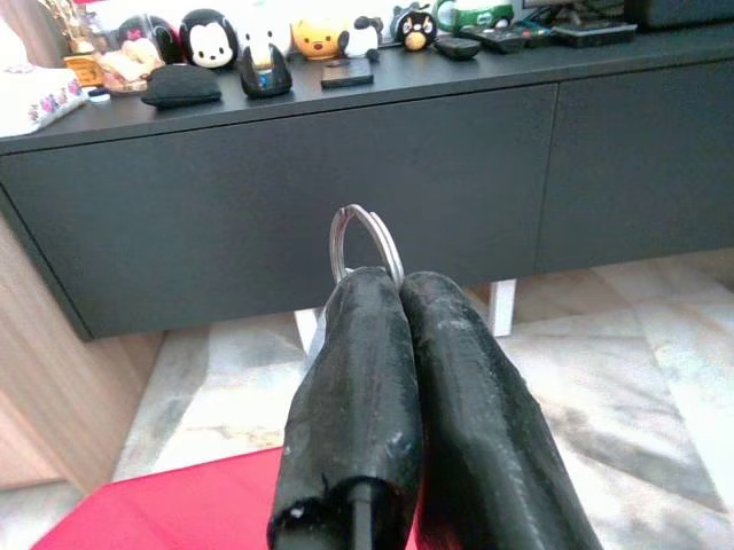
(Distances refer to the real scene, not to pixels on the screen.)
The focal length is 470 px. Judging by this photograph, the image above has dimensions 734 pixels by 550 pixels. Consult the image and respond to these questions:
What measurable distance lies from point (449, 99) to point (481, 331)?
1.981 feet

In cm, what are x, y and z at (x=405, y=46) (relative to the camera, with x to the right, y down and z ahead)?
(7.6, -40.5, 83.9)

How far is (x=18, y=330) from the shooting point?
63.8 centimetres

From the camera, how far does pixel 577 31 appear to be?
724 millimetres

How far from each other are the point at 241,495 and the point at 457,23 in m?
0.918

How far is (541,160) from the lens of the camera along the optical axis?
2.239 ft

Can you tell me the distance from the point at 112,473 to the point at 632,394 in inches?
37.04

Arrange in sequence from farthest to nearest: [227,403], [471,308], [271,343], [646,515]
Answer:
[271,343] > [227,403] > [646,515] > [471,308]

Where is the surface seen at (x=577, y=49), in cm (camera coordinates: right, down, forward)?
(32.7, -33.3, 69.8)

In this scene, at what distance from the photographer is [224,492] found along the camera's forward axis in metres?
0.284

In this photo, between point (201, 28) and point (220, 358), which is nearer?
point (201, 28)

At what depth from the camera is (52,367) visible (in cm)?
69.0

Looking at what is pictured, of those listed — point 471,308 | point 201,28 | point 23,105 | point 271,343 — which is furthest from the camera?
point 271,343

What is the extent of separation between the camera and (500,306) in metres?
0.935

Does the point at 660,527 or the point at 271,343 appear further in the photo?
the point at 271,343

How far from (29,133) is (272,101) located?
0.319 meters

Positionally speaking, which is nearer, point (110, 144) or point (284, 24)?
point (110, 144)

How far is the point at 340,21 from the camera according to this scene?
831mm

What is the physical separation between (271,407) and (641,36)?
36.38 inches

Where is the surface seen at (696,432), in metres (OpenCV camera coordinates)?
(0.556, 0.276, 0.760)

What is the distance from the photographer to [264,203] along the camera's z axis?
0.670 meters

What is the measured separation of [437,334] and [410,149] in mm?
610

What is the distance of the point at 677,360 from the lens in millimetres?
883
